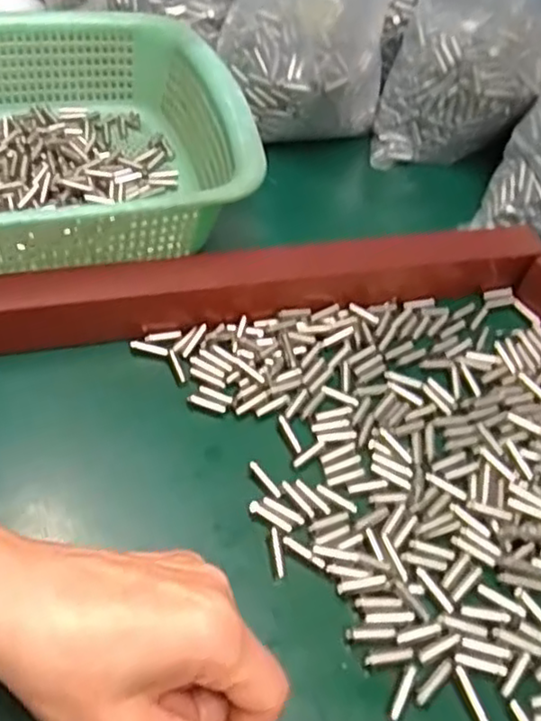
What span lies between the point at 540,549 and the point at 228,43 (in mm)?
376

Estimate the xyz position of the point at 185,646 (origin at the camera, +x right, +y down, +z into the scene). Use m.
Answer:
(-0.028, 0.091, 0.233)

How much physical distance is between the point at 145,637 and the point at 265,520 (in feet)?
0.349

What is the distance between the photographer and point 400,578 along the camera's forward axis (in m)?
0.321

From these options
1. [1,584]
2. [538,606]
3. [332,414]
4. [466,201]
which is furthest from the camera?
[466,201]

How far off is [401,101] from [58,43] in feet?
0.854

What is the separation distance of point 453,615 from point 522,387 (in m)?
0.139

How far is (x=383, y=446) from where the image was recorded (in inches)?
14.23

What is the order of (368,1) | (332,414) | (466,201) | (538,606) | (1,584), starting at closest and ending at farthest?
(1,584) → (538,606) → (332,414) → (368,1) → (466,201)

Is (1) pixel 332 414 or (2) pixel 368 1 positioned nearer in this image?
(1) pixel 332 414

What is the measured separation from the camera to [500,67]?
0.458 m

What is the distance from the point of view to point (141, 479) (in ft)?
1.132

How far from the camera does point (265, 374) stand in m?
0.377

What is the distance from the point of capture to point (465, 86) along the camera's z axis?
1.526ft

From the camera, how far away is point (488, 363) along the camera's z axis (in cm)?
40.9

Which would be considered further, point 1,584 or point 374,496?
point 374,496

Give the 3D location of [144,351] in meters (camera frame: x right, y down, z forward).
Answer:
(-0.071, -0.005, 0.375)

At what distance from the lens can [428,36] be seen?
47.6 centimetres

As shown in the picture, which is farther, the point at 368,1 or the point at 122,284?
the point at 368,1

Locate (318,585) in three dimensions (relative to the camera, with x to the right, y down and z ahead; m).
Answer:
(0.020, 0.097, 0.318)

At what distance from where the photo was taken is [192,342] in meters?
0.379

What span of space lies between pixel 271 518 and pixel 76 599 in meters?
0.118

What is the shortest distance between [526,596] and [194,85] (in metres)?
0.356
